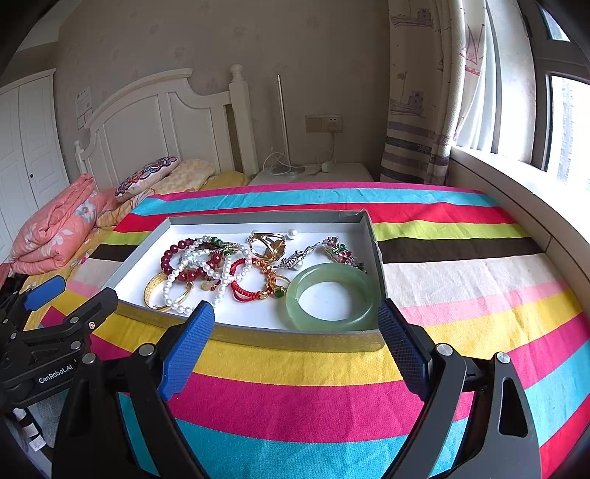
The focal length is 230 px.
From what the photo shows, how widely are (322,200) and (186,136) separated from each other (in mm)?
1033

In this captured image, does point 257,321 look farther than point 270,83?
No

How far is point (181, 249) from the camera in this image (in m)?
0.266

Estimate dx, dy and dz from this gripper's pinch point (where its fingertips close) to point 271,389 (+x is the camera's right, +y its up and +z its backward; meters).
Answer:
(-0.019, -0.066, -0.006)

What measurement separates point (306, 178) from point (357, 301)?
0.766 meters

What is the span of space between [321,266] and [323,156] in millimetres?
972

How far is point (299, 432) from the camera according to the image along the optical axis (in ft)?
0.353

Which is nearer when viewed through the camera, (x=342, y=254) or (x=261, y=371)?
(x=261, y=371)

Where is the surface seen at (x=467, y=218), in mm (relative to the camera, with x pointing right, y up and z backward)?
(279, 41, -293)

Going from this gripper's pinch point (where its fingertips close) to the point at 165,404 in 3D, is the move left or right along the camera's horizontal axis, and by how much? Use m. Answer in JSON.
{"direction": "left", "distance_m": 0.040}

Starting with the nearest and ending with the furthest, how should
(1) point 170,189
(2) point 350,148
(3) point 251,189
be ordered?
(3) point 251,189
(1) point 170,189
(2) point 350,148

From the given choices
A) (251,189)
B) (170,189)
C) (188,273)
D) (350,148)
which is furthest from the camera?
(350,148)

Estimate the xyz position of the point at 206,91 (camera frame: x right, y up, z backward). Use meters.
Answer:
(-0.463, 0.781, -0.906)

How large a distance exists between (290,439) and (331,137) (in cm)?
111.7

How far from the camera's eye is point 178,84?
33.30 inches

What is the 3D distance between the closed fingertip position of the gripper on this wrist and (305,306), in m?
0.067

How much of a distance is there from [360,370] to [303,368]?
0.042 m

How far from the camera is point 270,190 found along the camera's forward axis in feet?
1.421

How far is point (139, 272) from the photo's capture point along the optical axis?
23.9 centimetres

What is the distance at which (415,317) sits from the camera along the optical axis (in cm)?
17.1

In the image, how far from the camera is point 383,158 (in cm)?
78.4

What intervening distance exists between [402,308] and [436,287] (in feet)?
0.165

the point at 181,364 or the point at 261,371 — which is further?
the point at 261,371

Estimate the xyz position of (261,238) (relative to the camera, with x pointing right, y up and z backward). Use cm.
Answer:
(-4.0, 0.6, -25.9)

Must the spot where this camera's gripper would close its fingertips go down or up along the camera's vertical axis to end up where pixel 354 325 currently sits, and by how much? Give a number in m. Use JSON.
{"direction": "down", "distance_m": 0.022}

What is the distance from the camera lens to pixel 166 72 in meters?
0.781

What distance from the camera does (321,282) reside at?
0.214 meters
